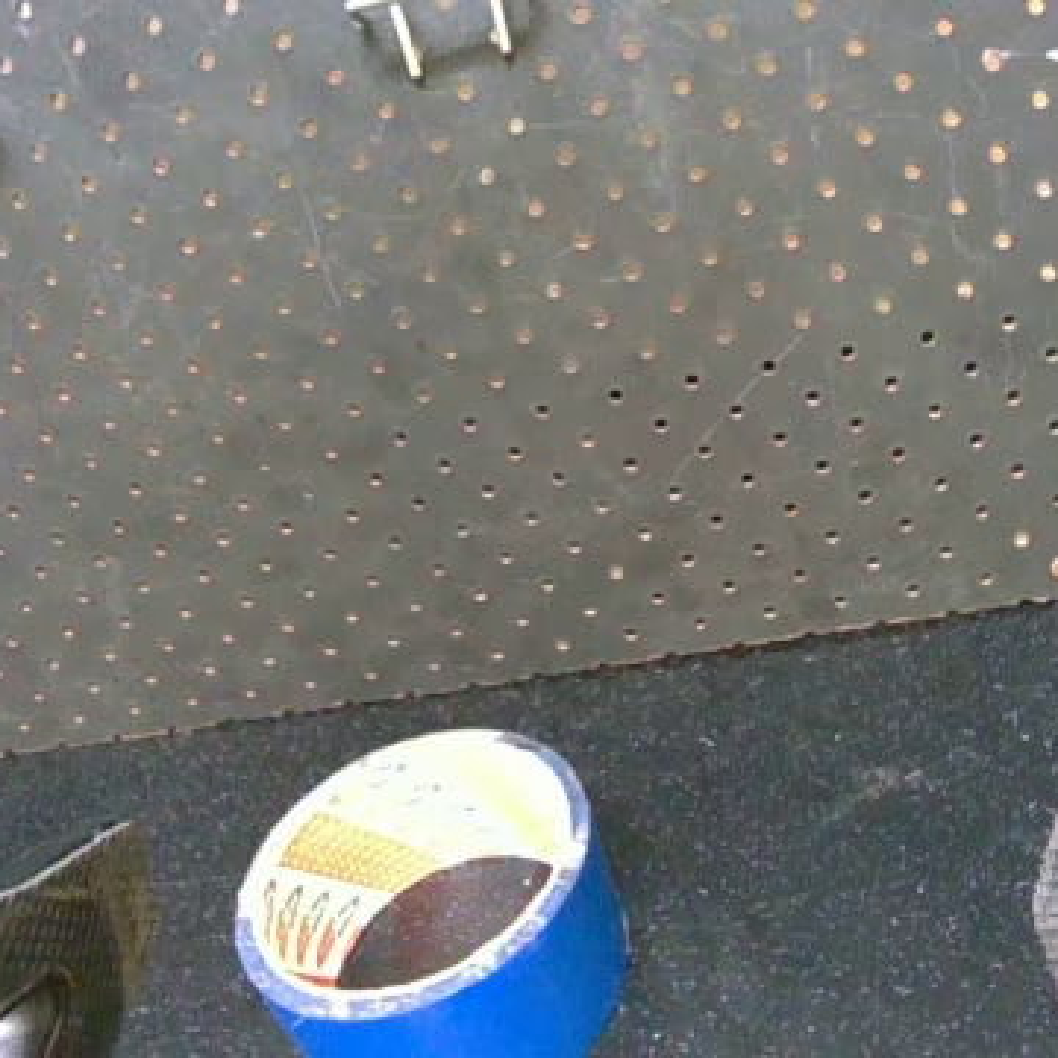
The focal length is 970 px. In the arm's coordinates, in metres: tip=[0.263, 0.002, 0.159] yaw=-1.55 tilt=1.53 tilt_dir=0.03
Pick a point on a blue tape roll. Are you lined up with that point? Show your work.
Blue tape roll: at (430, 900)
Going straight down, the gripper lands: below the image
Error right in the image: about -0.087 m
Error up in the image: about 0.123 m
Image right, in the arm's axes = (cos(yaw), sin(yaw)) = (cos(-1.55), sin(-1.55)) = (0.021, -1.000)
Image up, in the arm's axes = (-sin(yaw), cos(yaw)) = (1.000, 0.021)
Move = error right * image right + error up * image up = -0.087 * (0.021, -1.000) + 0.123 * (1.000, 0.021) = (0.121, 0.090) m
Goal = tip + move = (0.263, 0.002) + (0.121, 0.090) = (0.384, 0.092) m
Distance to move = sqrt(0.121^2 + 0.090^2) = 0.151 m
Lined up (within 0.02 m)? 0.151 >= 0.02, so no
